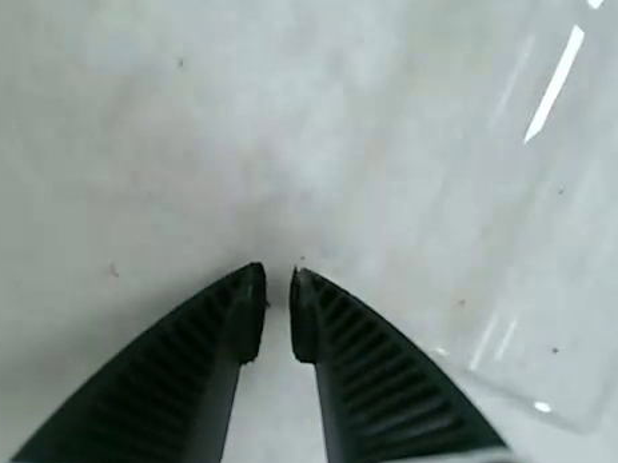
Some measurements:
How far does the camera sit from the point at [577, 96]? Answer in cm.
~14cm
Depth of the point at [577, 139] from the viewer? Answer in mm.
~142mm
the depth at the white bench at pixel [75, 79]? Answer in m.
~0.12m
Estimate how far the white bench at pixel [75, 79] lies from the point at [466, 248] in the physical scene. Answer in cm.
~9cm
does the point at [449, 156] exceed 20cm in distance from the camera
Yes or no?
no
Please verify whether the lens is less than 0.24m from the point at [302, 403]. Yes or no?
yes
